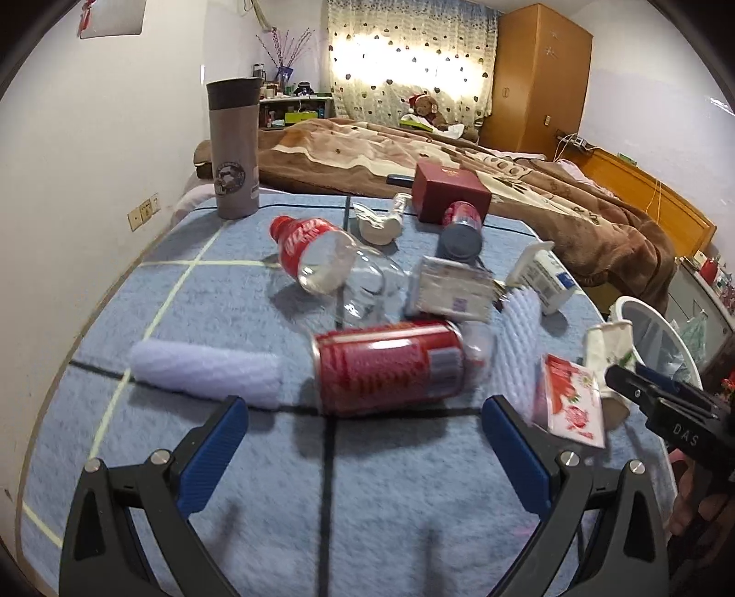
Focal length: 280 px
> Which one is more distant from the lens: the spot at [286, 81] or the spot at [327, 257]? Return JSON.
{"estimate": "spot at [286, 81]"}
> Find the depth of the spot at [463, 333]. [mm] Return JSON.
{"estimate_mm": 166}
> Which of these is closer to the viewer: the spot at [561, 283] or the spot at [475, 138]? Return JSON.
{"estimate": "spot at [561, 283]"}
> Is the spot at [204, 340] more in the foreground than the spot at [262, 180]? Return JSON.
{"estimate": true}
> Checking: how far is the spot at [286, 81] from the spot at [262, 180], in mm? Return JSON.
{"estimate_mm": 2197}
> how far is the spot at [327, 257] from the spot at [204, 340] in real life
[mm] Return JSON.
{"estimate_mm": 115}
